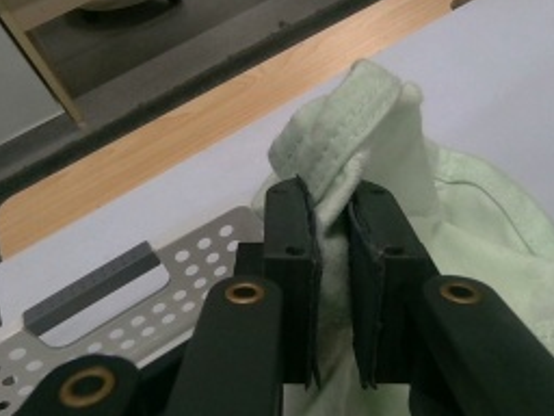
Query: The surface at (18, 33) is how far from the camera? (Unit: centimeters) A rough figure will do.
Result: 118cm
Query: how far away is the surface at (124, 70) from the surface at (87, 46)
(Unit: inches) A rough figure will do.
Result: 10in
